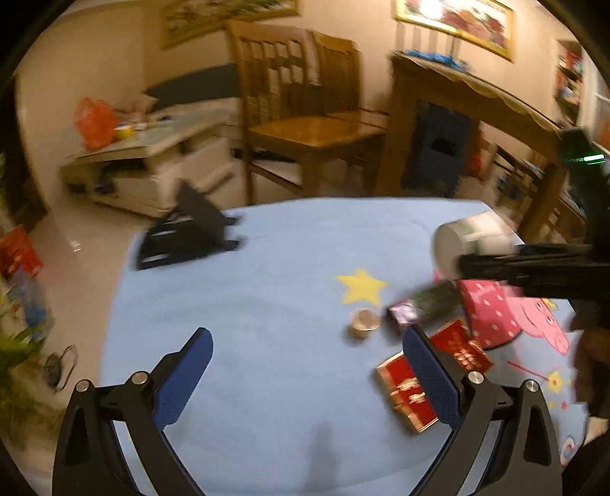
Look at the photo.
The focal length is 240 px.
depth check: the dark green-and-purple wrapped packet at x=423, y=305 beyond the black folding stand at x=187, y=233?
no
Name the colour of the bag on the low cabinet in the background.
The bag is orange-red.
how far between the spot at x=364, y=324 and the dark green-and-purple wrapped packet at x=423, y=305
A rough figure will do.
~0.06 m
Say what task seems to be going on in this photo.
A gripper seems to be picking up or moving small items on a table, with another dark gripper or arm holding a whitish object at the right.
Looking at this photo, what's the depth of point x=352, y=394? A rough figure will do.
~0.15 m
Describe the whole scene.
A table with a light blue surface and printed decorations holds a black angular object and several small items, including a red and gold rectangular one. Gripper jaws reach in from the bottom, and another dark device enters from the right. Behind the table are wooden chairs, another table, a low cabinet with an orange bag on it, and framed pictures on the wall.
